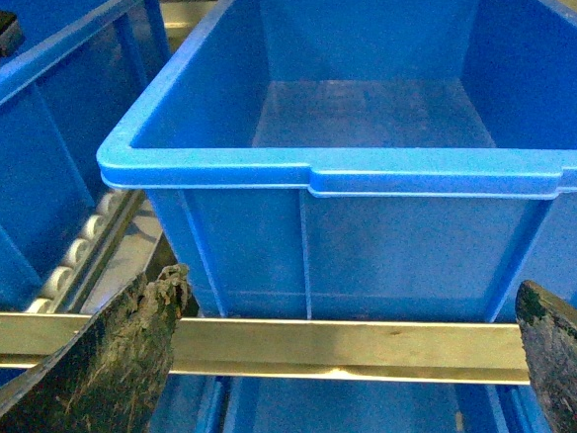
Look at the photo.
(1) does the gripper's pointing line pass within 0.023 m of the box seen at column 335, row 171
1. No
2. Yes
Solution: 2.
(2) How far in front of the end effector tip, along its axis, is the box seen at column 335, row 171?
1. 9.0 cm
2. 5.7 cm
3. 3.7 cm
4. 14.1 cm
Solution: 1.
